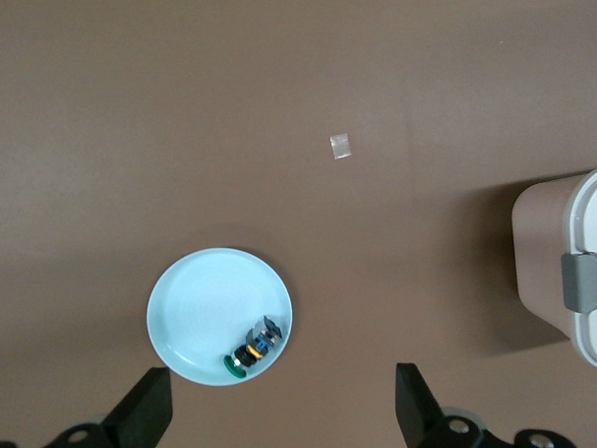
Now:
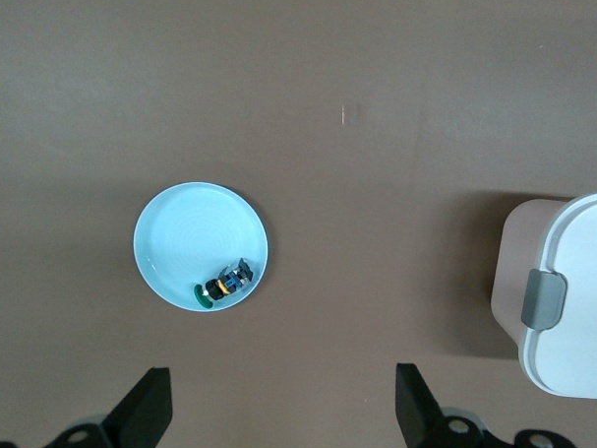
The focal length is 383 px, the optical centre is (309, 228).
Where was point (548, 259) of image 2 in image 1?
[576, 241]
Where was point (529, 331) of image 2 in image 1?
[577, 315]
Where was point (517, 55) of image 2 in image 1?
[482, 55]
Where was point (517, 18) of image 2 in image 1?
[473, 21]
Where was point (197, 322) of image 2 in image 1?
[234, 395]
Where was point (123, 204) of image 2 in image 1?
[127, 292]
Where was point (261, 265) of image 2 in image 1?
[286, 318]
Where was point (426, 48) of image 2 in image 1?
[396, 66]
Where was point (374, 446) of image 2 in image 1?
out of view
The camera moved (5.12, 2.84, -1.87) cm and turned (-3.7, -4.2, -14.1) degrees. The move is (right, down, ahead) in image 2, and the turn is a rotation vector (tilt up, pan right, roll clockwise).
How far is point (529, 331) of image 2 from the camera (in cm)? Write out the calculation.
In image 1: (577, 315)
Lens distortion: small
Corrected for the turn = (577, 315) rotated by (3.7, 4.2, 14.1) degrees = (587, 361)
Disparity in x = 587 - 529 = 58 px
Pixels from centre = 587 - 309 = 278 px
Depth = (focal length × move right - pixels from centre × move ahead) / disparity = (383 × 5.12 - 278 × (-1.87)) / 58 = (1960.96 - (-519.86)) / 58 = 2480.82 / 58 = 42.8 cm
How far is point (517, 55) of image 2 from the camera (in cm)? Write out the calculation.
In image 1: (482, 55)
Lens distortion: small
Corrected for the turn = (482, 55) rotated by (3.7, 4.2, 14.1) degrees = (566, 72)
Disparity in x = 566 - 517 = 49 px
Pixels from centre = 566 - 309 = 257 px
Depth = (focal length × move right - pixels from centre × move ahead) / disparity = (383 × 5.12 - 257 × (-1.87)) / 49 = (1960.96 - (-480.59)) / 49 = 2441.55 / 49 = 49.8 cm
